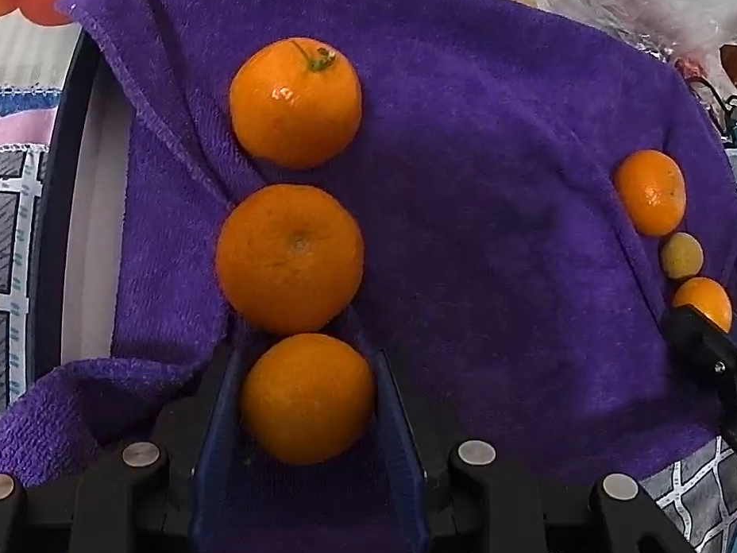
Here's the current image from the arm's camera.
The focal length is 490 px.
### Ignore everything else; how wide is the tangerine at (290,249) in cm? Don't use digits.
four centimetres

### I need to know which of the purple towel and the tangerine at (290,249) is farther from the camera.
the purple towel

